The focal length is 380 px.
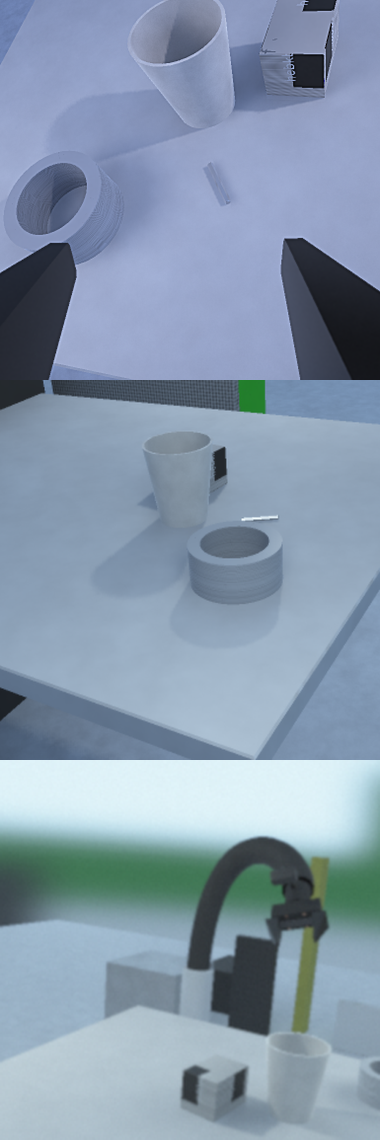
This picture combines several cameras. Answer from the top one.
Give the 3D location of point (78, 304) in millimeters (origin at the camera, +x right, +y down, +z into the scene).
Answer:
(-103, 106, 353)

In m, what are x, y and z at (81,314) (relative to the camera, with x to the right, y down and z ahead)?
(-0.098, 0.113, 0.347)

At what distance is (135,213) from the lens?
38.0cm

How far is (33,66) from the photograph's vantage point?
0.557 m

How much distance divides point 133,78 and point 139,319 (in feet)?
0.965

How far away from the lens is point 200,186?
372 mm

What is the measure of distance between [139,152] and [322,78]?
0.664 ft

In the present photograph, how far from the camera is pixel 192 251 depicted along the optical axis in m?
0.342

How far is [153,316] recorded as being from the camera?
0.325 meters

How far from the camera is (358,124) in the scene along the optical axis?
0.349m

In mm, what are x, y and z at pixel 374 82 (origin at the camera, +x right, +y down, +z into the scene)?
(181, -105, 365)

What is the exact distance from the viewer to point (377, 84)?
1.189 ft

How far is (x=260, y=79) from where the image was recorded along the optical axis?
1.349ft

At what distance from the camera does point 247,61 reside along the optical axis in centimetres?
42.9
